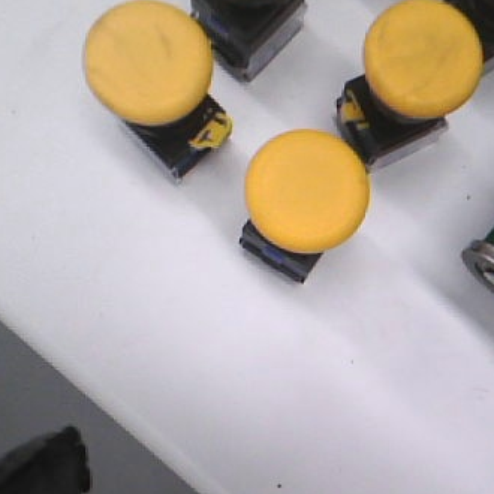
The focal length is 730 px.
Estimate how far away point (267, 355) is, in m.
0.290
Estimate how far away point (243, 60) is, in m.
0.278
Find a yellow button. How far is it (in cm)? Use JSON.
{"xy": [150, 63], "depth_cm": 21.9}
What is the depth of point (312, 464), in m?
0.288
